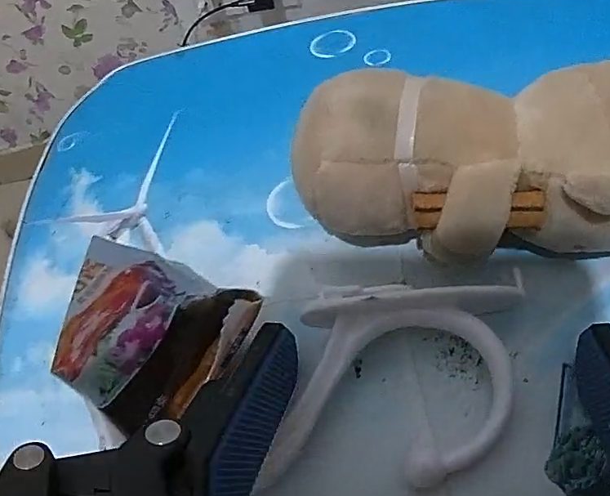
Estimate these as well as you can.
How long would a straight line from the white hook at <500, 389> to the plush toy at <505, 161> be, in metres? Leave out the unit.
0.054
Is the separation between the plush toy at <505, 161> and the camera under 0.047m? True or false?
false
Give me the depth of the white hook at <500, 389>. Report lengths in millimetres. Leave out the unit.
110
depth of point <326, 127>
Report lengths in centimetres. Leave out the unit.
11.4
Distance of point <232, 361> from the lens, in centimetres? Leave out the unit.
12.0
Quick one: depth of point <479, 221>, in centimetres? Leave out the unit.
10.4
